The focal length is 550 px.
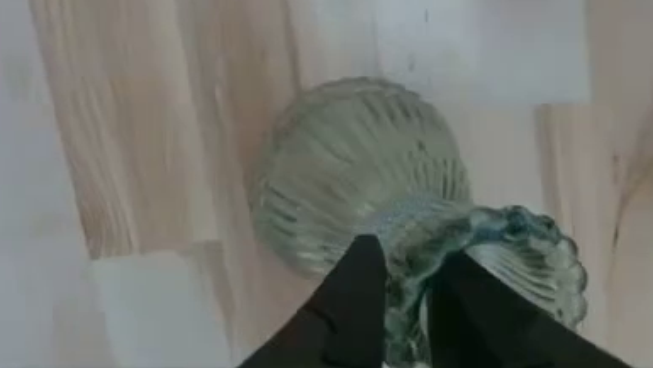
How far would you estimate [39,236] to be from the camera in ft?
0.587

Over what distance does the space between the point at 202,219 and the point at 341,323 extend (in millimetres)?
117

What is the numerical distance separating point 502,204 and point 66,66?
143 mm

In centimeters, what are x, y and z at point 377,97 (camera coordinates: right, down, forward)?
(1.4, -2.4, 14.9)

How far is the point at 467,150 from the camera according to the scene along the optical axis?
175 millimetres

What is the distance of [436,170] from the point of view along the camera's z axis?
137 mm

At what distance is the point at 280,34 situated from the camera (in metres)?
0.167

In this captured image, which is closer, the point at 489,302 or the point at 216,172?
the point at 489,302

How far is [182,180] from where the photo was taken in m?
0.176

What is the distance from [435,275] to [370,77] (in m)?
0.097

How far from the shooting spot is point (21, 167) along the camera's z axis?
0.572 feet

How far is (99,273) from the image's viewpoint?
0.182m

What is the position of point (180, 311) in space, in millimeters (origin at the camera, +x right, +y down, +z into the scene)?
(-48, 42, 185)

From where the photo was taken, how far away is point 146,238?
17.9 cm

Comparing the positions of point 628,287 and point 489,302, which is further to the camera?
point 628,287

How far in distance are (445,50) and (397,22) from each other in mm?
17
